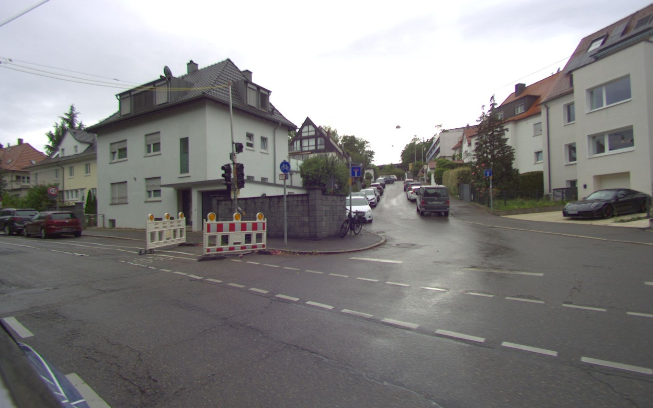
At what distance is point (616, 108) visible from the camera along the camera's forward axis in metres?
21.5

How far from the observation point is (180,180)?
69.0 feet

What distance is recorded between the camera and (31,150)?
53665 mm

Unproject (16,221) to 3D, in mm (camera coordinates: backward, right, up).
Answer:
(-20497, -18869, -1069)

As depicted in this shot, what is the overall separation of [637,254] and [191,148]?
66.7 feet

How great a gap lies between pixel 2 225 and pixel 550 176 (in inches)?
1523

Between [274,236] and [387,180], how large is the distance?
2612 inches

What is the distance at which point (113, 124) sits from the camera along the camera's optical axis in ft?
78.7

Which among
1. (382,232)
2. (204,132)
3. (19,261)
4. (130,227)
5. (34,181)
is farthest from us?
(34,181)

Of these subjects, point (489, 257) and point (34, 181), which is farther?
point (34, 181)

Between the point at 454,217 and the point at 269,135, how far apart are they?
1392cm

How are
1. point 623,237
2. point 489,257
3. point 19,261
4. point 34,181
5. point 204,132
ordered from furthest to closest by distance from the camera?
point 34,181, point 204,132, point 623,237, point 19,261, point 489,257

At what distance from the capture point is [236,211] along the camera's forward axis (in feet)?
50.2

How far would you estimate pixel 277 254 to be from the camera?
10.6 metres

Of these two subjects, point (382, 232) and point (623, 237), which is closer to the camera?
point (623, 237)

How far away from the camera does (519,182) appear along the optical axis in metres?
26.5

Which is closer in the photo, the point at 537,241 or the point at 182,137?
the point at 537,241

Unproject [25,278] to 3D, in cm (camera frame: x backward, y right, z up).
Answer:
(-743, -665, -161)

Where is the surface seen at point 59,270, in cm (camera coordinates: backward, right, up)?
(-838, -665, -160)

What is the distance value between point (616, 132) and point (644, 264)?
23261 millimetres

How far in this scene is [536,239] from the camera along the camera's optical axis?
38.0 ft

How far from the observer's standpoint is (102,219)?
83.6 feet

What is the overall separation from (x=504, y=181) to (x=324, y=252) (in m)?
21.0
